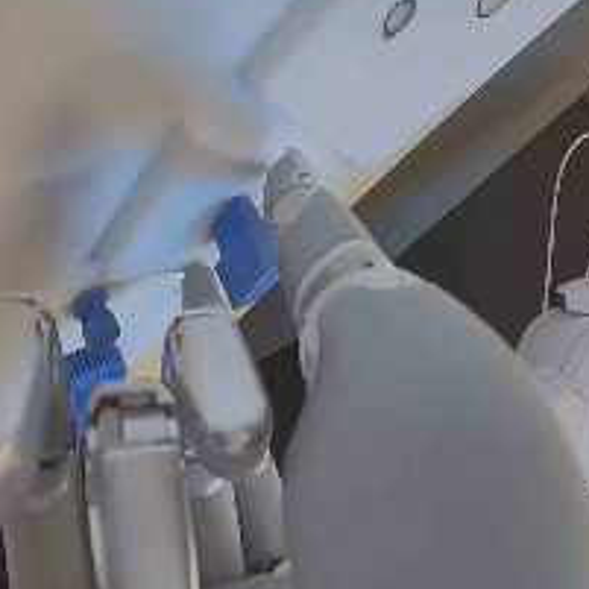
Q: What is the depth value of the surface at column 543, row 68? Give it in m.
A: 0.260 meters
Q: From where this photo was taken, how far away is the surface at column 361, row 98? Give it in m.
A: 0.131 meters
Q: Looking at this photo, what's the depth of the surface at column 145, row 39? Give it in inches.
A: 2.8 inches
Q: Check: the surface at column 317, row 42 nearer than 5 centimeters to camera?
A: no
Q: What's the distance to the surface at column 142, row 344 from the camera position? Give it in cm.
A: 20.8 centimeters
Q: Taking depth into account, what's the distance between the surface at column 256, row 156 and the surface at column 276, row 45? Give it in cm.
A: 3.8 centimeters
